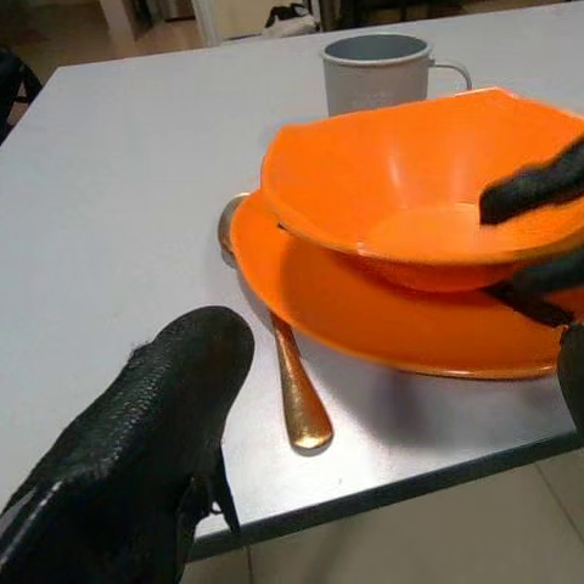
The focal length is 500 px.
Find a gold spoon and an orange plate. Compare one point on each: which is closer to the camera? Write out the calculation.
Gold spoon: at (291, 378), depth: about 22.4 cm
Orange plate: at (370, 305), depth: about 24.8 cm
Compare the depths: 22.4 < 24.8
Answer: gold spoon
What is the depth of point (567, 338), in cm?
9.9
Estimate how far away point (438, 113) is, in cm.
31.2
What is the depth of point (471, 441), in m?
0.199
